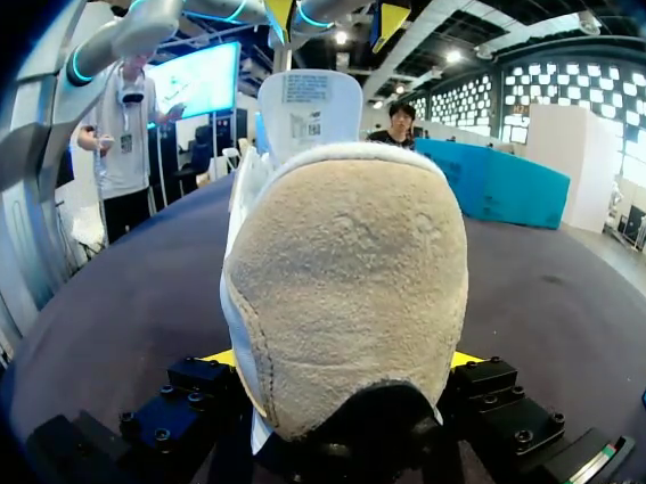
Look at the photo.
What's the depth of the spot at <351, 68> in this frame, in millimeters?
5620 mm
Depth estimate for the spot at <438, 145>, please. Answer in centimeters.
50.3 cm
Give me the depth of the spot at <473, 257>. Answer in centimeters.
24.8 cm
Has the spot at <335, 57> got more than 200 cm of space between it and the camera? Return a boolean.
True
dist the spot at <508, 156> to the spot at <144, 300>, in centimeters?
56.2 cm
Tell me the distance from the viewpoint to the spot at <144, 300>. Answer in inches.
6.9 in
